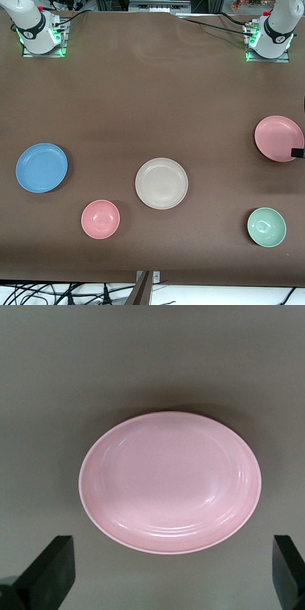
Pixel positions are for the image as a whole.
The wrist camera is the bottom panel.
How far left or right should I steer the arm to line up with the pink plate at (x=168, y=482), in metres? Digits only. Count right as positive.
-0.021

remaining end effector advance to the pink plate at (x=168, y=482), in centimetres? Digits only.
22.1

